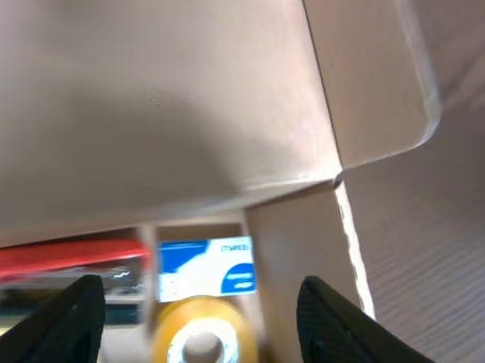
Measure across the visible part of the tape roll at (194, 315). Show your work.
Physical size ~ 5.0 cm
Edge pixels: (158, 330), (252, 330)
Size in pixels = 252 - 158 = 94 px
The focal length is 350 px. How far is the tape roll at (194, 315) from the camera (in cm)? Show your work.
Depth = focal length * physical size / size in pixels = 350 * 5.0 / 94 = 18.6 cm
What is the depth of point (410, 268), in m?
0.226
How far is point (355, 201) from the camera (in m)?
0.228
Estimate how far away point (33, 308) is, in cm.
15.8
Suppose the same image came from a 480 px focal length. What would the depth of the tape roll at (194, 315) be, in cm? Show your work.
Depth = focal length * physical size / size in pixels = 480 * 5.0 / 94 = 25.5 cm
